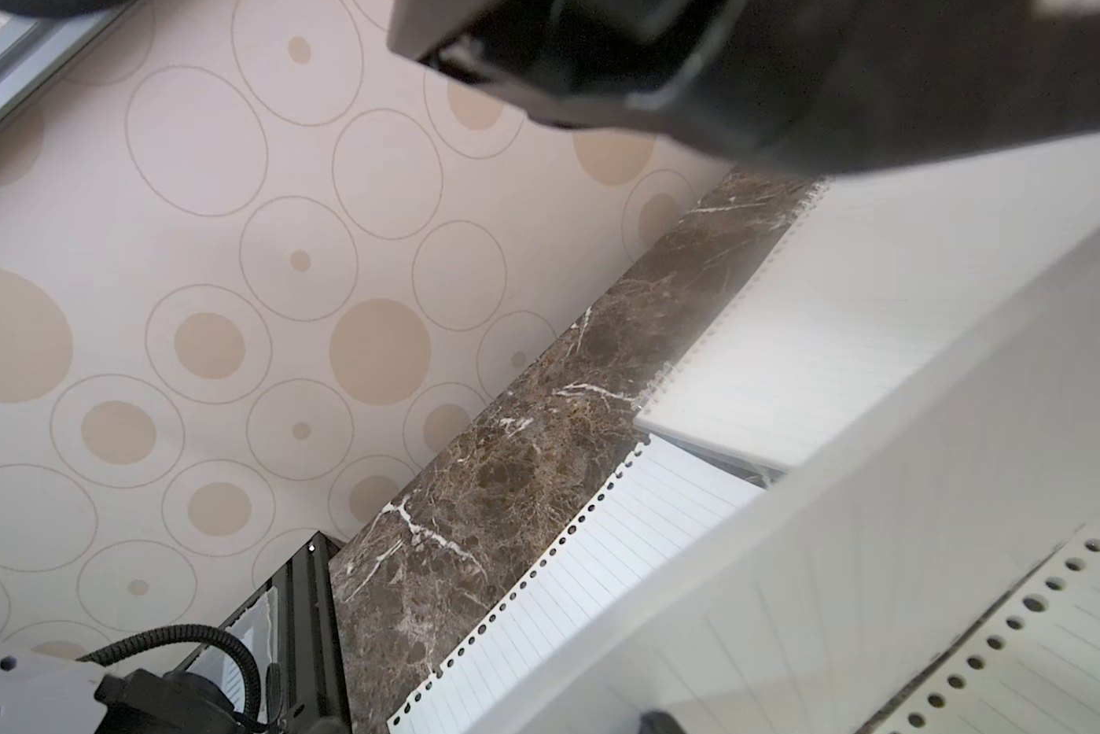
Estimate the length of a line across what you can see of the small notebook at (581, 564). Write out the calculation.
Real size ≈ 25.4 cm
Edge pixels: (388, 724), (706, 462)
Size in pixels = sqrt((706 - 388)^2 + (724 - 462)^2) = 412 px
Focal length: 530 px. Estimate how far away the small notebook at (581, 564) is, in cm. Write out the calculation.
Distance = focal length * real size / size in pixels = 530 * 25.4 / 412 = 32.7 cm
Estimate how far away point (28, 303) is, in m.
0.431
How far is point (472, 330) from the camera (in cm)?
57.6
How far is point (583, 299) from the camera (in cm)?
61.3
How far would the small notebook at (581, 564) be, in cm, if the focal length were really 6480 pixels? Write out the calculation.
Distance = focal length * real size / size in pixels = 6480 * 25.4 / 412 = 399.5 cm
